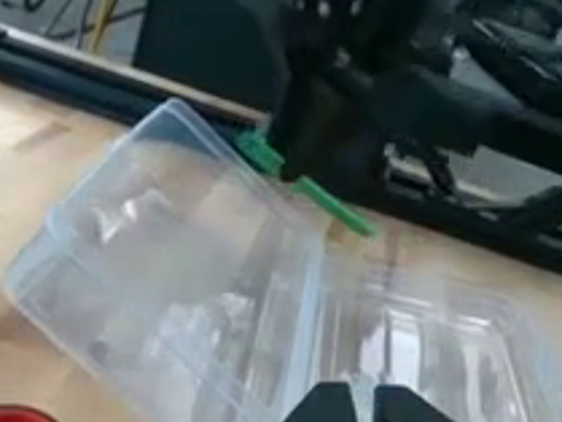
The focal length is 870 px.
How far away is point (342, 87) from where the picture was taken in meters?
0.456

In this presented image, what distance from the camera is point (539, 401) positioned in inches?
18.58

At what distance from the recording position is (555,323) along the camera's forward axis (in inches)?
23.01

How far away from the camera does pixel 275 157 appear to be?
505mm

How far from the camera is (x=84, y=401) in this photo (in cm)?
35.4

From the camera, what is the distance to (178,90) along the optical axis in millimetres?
782

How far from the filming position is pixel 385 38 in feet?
1.433

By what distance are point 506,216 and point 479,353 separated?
21.1cm

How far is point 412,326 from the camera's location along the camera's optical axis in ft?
1.683

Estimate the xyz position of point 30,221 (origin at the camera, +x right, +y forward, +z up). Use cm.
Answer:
(-14.2, 49.5, -0.7)

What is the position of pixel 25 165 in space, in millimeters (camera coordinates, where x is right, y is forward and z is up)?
(-166, 569, 29)

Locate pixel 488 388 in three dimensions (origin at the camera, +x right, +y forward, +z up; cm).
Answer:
(11.3, 46.8, -9.7)

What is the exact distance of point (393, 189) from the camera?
0.695 m
